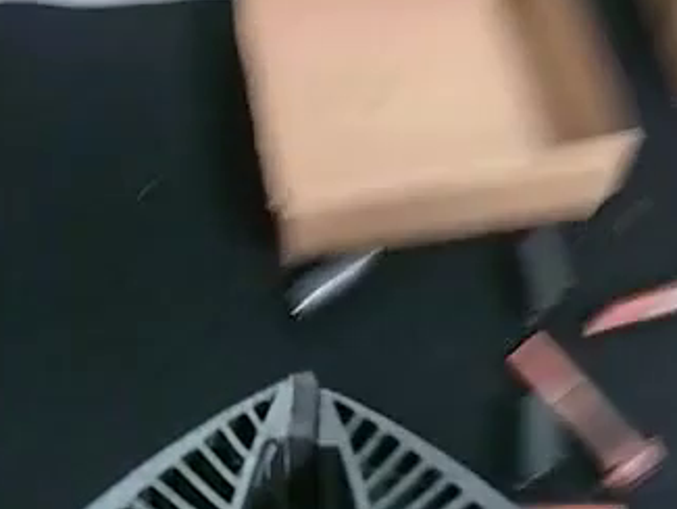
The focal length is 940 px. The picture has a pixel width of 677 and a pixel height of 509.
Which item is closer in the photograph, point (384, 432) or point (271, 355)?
point (384, 432)

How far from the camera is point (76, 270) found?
0.399 metres

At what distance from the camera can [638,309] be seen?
381mm

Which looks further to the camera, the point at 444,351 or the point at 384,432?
the point at 444,351

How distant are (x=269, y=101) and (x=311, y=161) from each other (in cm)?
3.3

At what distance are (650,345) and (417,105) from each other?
0.157 meters

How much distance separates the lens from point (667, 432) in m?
0.355

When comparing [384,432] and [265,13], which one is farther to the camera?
[265,13]

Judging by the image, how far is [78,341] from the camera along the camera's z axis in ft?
1.255

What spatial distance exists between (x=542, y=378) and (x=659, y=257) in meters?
0.079

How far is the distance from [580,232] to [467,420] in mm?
101

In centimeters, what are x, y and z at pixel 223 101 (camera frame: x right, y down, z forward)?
(-5.3, -7.1, 44.7)

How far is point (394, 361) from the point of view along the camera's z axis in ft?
1.229

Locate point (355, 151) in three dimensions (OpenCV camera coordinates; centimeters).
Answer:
(0.8, -4.7, 43.6)

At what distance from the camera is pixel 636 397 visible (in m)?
0.364

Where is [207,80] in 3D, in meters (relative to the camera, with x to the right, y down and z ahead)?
(-0.062, -0.082, 0.454)

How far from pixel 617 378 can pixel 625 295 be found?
39 mm

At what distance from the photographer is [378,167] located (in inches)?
16.99

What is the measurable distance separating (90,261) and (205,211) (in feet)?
0.171

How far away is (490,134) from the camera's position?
1.446 feet

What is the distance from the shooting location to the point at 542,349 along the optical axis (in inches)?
14.77
